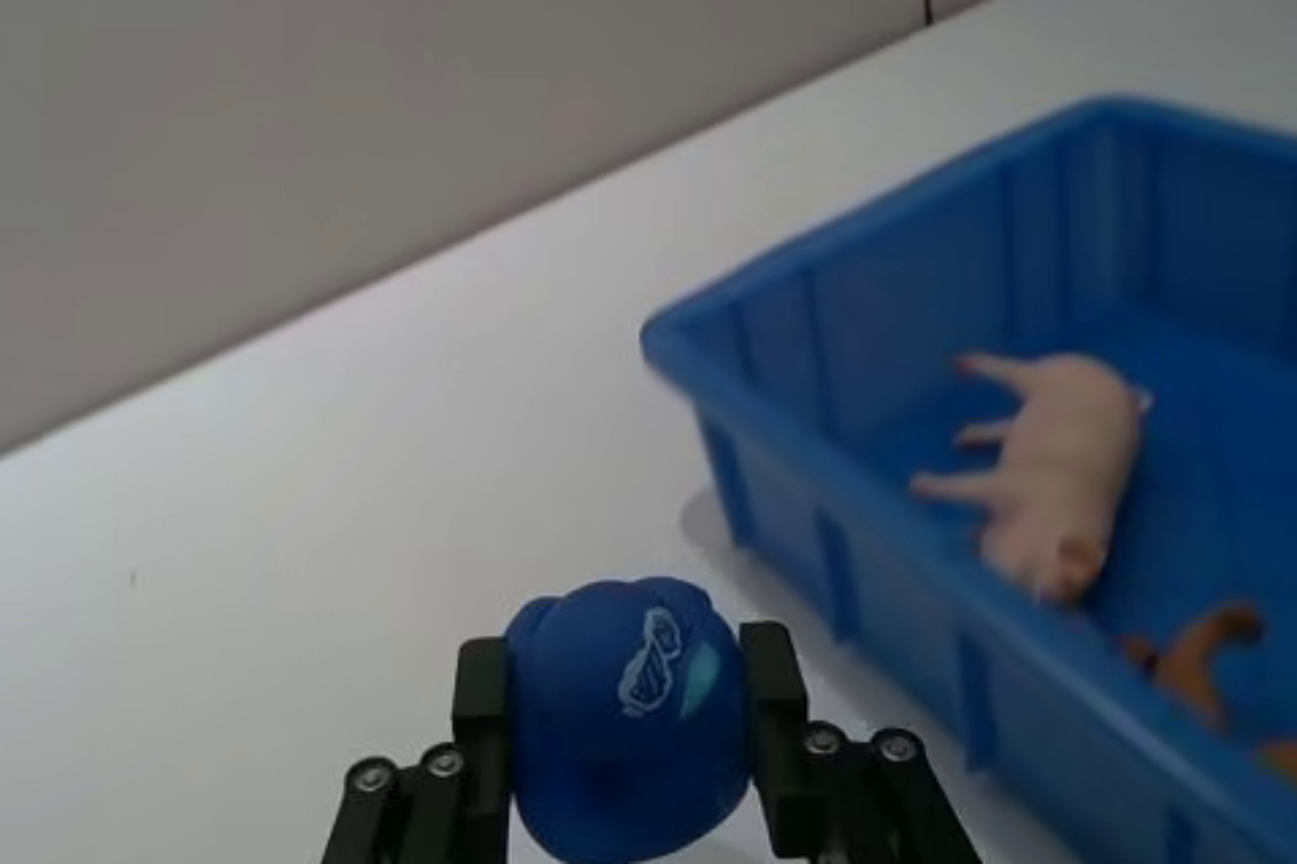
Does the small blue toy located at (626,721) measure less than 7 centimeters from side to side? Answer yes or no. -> Yes
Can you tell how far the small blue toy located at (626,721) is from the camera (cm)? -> Around 15.3 centimeters
